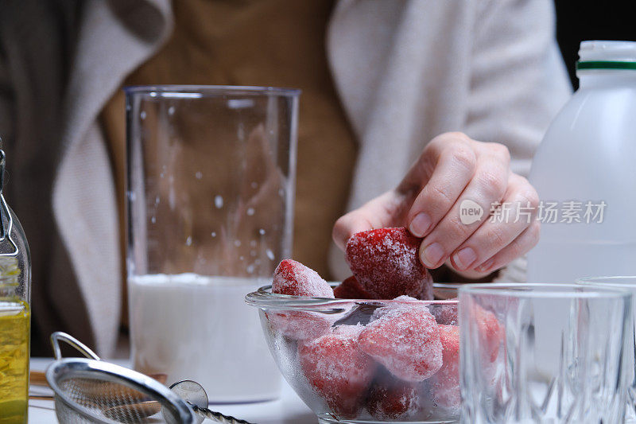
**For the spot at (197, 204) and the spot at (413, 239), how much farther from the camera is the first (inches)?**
Around 3.7 inches, I think.

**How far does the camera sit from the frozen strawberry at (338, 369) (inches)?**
That's 18.0 inches.

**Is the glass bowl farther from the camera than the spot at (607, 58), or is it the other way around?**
The more distant is the spot at (607, 58).

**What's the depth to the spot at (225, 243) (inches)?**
I'd estimate 24.0 inches.

